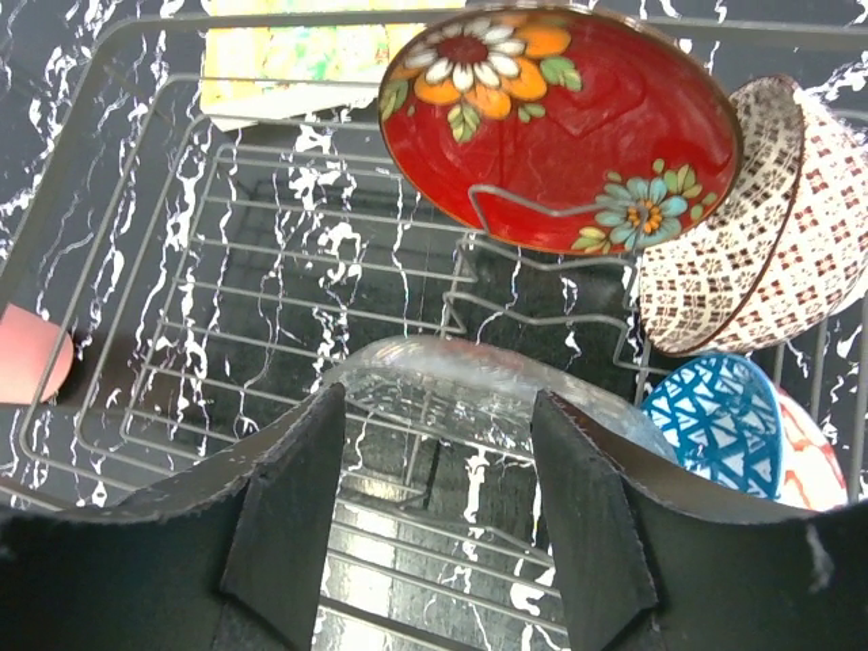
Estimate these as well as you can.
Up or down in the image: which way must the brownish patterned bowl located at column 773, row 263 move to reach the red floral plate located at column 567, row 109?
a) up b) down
a) up
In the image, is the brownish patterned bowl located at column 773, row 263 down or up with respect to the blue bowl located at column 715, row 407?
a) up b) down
a) up
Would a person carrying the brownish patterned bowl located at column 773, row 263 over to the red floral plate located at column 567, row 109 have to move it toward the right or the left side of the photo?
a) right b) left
b) left
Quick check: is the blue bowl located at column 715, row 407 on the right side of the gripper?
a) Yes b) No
a) Yes
